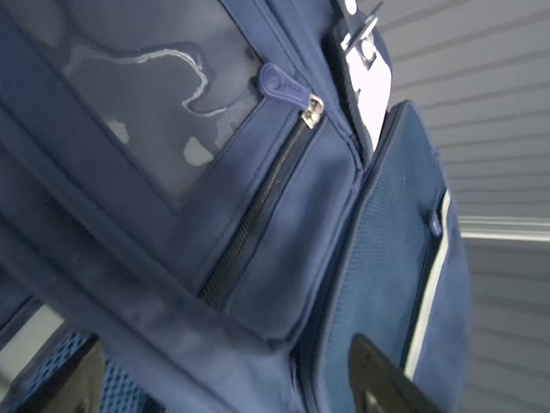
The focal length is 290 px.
The distance between the lens and the spot at (403,386) is 7.9 centimetres.
The spot at (520,1) and the spot at (228,114) are 43.5 centimetres apart.
Comparing the spot at (485,302) and the spot at (343,39), the more distant object is the spot at (485,302).
Between the spot at (485,302) and the spot at (403,386), the distance is 83.7 centimetres.
Of the spot at (31,20) and the spot at (520,1), the shallower in depth is the spot at (31,20).
From where the picture was taken, the spot at (302,45) is about 16.8 centimetres away.
From the viewpoint of this photo, the spot at (228,114) is 13.2 centimetres away.
